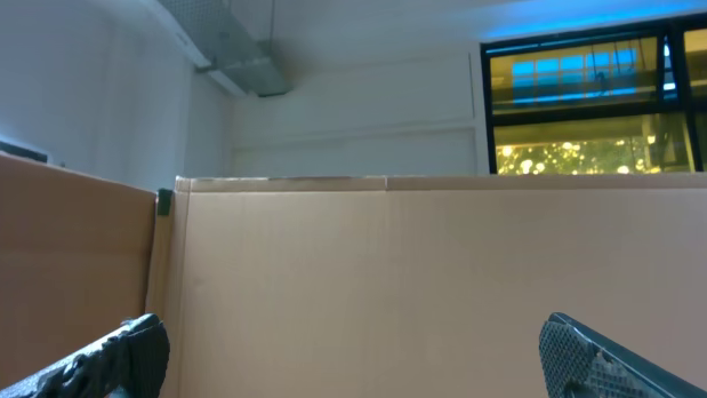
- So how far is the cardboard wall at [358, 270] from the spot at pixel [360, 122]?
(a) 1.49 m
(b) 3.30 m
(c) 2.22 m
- (c) 2.22 m
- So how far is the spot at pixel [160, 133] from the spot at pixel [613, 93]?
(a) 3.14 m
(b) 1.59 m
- (a) 3.14 m
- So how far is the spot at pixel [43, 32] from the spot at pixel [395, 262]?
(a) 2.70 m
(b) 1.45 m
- (a) 2.70 m
